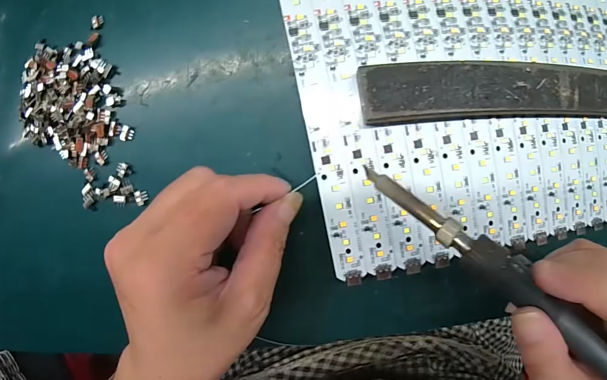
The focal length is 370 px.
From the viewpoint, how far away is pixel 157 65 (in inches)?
8.00

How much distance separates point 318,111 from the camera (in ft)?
0.651

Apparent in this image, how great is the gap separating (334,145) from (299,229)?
0.178ft

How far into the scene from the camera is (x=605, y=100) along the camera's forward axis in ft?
0.558

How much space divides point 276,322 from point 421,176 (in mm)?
129

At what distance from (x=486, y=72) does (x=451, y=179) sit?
6.4cm

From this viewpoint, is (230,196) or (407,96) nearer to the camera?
(230,196)

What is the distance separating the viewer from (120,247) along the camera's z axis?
136 mm

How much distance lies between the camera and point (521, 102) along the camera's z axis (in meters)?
0.175

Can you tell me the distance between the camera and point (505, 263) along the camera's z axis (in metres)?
0.133

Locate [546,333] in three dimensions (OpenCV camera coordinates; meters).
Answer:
(0.096, 0.053, 0.114)

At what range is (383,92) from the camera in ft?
0.589

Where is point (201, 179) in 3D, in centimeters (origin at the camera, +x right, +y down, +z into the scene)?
(-4.4, -0.5, 15.5)

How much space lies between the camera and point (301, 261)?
220 mm

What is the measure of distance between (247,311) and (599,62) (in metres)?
0.273

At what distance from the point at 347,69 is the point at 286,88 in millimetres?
35

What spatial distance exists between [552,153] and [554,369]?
5.30 inches

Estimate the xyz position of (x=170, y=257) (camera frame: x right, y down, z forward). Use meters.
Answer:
(-0.050, 0.024, 0.130)

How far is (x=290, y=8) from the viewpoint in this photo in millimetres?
194

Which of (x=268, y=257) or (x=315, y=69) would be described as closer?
(x=268, y=257)
